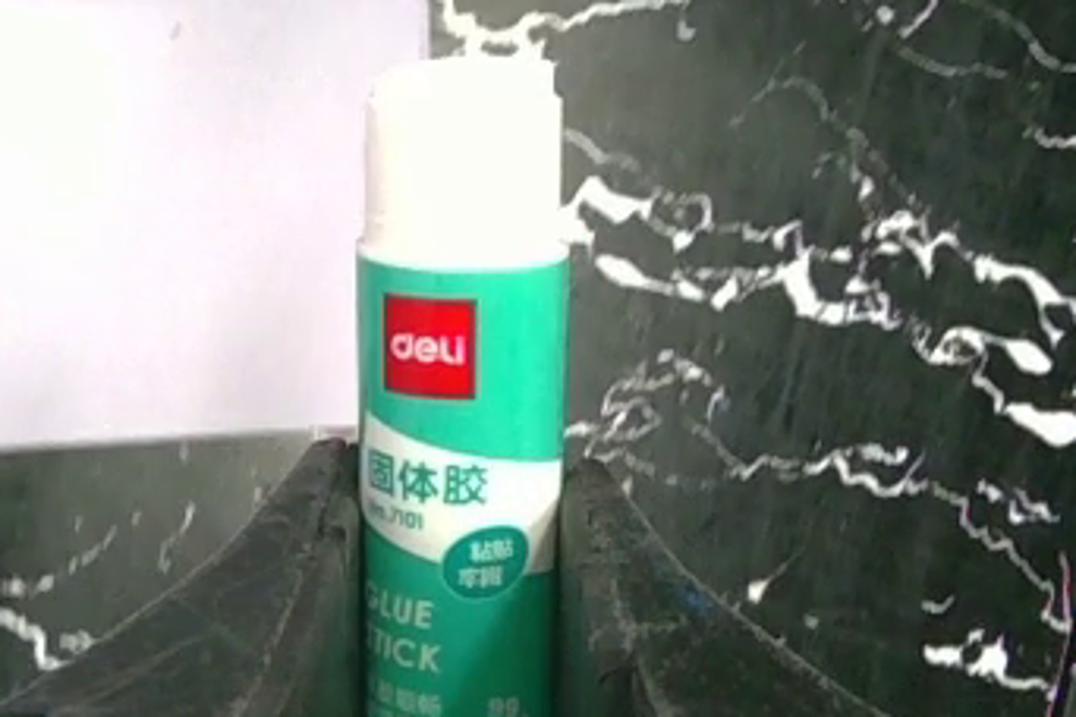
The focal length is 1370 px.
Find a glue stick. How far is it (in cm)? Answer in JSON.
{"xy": [464, 259], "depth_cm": 11.7}
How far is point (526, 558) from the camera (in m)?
0.128
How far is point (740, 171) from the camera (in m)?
0.325
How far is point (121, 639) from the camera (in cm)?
9.2
